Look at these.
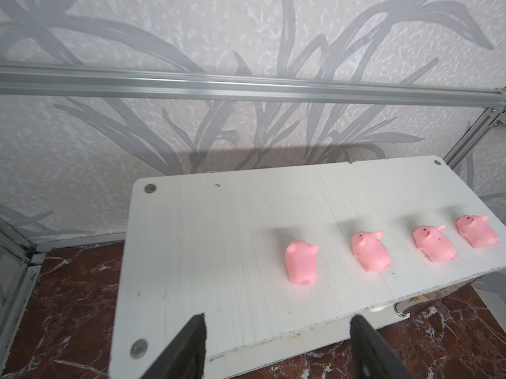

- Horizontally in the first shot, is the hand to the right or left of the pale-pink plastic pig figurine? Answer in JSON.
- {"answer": "left"}
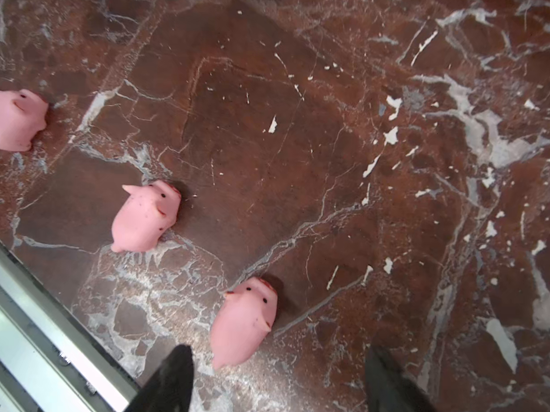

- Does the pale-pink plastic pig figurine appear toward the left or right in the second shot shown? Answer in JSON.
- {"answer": "left"}
